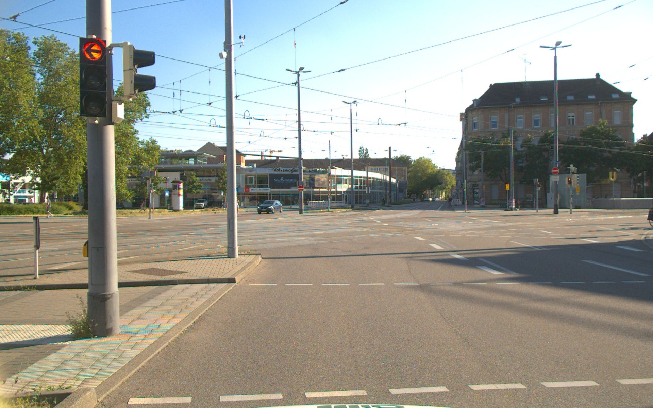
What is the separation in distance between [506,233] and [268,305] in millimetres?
18649

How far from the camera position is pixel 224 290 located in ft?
30.5

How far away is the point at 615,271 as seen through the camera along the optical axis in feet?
42.0

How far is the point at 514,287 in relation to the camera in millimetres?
10339

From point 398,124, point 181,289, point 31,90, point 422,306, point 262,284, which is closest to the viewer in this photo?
point 422,306

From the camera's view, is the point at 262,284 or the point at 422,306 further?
the point at 262,284

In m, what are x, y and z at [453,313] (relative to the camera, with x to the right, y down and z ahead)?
(1.72, 1.52, 7.73)

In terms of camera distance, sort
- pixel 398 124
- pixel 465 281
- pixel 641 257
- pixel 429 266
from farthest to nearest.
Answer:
pixel 398 124 → pixel 641 257 → pixel 429 266 → pixel 465 281

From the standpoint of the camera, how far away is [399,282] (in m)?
10.7

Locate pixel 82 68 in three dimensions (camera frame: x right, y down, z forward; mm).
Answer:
(-2625, -1328, 5779)

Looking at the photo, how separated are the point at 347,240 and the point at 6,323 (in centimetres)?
1404

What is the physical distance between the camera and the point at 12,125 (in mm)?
56504

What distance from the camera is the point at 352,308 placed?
8030 mm

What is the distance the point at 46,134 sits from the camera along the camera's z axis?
195ft

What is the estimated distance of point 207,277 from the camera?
1028 cm

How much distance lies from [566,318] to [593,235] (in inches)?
724

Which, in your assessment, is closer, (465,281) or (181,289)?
(181,289)

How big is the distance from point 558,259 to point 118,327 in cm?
1255

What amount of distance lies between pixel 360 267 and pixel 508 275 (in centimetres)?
334

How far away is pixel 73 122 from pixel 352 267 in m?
57.9

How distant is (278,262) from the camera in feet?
45.0

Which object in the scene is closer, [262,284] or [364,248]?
[262,284]

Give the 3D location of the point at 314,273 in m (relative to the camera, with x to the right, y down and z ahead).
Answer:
(-0.37, 1.50, 11.81)
